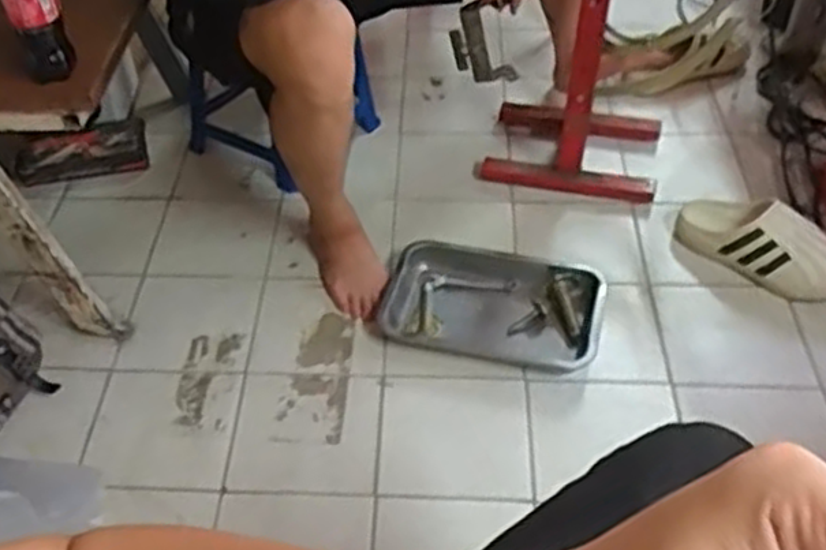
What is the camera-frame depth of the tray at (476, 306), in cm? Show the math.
Edges: (385, 287), (599, 327)
Real size parallel to the image plane ≈ 32.8 cm
Size in pixels = sqrt((599 - 385)^2 + (327 - 287)^2) = 218 px
Focal length ≈ 910 px
Depth = focal length * real size / size in pixels = 910 * 32.8 / 218 = 136.9 cm
